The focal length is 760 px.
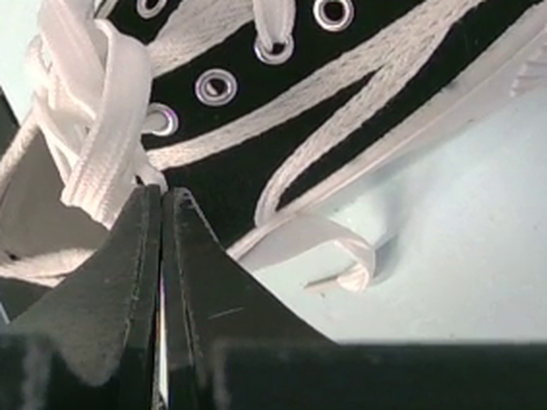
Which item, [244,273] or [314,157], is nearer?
[244,273]

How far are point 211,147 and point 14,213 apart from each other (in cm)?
9.7

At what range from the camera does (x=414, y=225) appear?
0.23 metres

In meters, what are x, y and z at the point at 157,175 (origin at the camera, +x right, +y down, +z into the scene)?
(-0.026, -0.007, 0.167)

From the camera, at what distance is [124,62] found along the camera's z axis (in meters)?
0.14

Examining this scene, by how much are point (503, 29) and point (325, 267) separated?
12.4 cm

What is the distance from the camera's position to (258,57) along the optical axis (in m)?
0.16

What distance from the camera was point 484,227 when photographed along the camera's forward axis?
0.689ft

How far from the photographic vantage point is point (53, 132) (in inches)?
6.09

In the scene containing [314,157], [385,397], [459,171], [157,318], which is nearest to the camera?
[385,397]

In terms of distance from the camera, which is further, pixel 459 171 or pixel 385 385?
pixel 459 171

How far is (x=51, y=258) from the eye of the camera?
0.22 m

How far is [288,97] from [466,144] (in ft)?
0.20

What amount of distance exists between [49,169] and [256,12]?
0.10 metres

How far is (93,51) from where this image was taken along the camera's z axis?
149 millimetres

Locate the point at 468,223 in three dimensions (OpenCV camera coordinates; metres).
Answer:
(0.051, 0.004, 0.213)

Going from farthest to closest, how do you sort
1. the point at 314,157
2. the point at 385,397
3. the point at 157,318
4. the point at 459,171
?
the point at 459,171
the point at 314,157
the point at 157,318
the point at 385,397

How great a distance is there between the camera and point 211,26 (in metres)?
0.16

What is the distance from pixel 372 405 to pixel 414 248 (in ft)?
0.65

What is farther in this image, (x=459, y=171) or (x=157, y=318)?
(x=459, y=171)

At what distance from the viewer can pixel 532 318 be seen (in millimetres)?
210

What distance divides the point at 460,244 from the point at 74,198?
0.378 feet

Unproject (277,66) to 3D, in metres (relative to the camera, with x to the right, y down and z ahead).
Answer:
(0.001, -0.030, 0.163)
